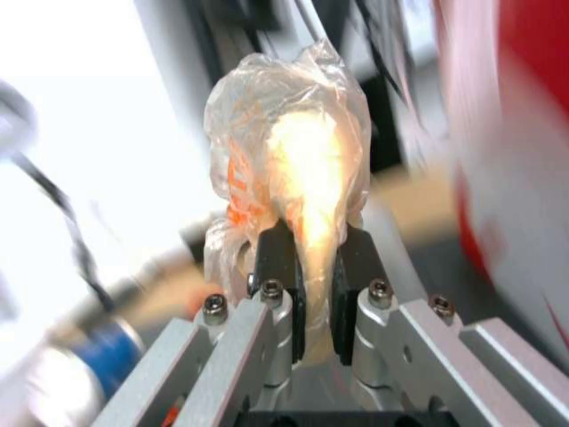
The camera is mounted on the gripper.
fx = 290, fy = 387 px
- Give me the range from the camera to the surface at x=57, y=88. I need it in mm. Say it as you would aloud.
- eight hundred millimetres
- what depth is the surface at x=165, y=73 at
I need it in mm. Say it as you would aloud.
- seven hundred thirty-four millimetres
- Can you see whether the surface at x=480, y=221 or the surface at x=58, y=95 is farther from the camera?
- the surface at x=58, y=95
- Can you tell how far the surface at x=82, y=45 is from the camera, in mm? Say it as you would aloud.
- seven hundred fifty-six millimetres
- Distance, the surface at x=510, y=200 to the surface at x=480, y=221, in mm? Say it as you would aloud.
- sixty-four millimetres
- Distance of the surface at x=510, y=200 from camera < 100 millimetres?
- no
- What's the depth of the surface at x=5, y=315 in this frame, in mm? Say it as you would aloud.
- nine hundred seventy-six millimetres
